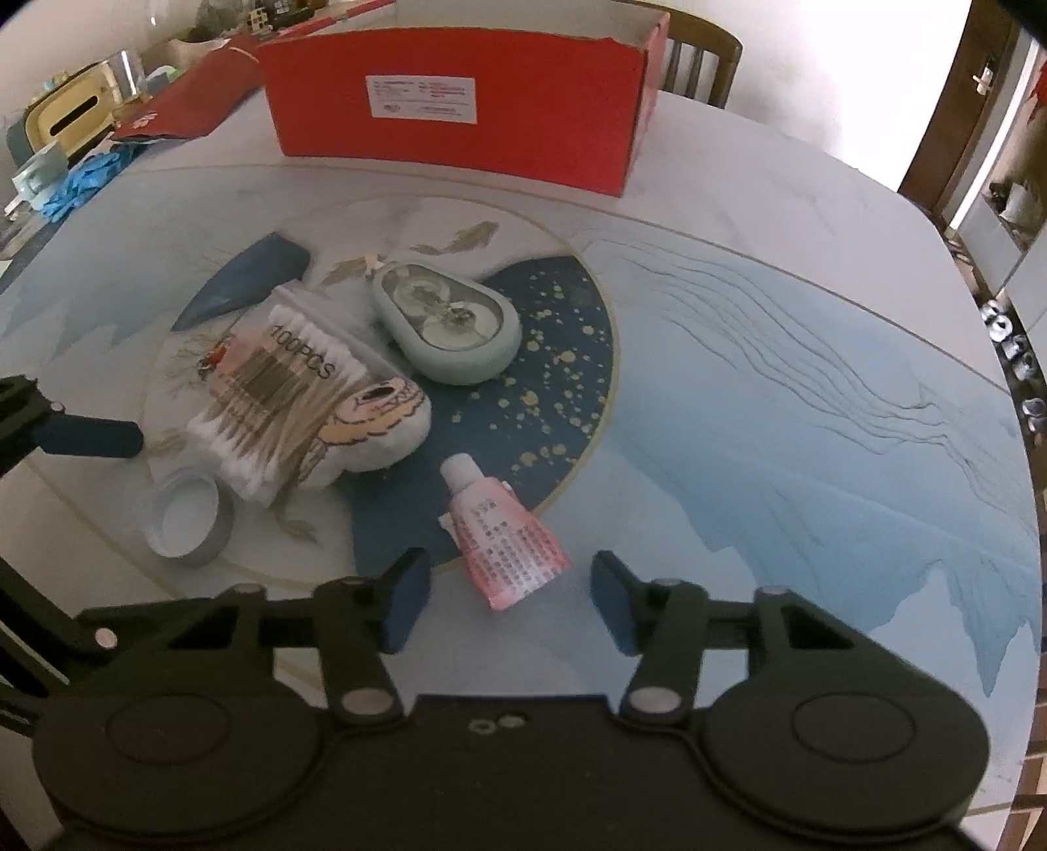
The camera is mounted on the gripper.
I'm curious how wide the bottle near [510, 554] is.
1: 11 millimetres 2: 21 millimetres 3: 3 millimetres 4: 6 millimetres
-> 2
which one is more distant the bottle near [510, 554] or the red box near [557, 105]
1: the bottle 2: the red box
-> 2
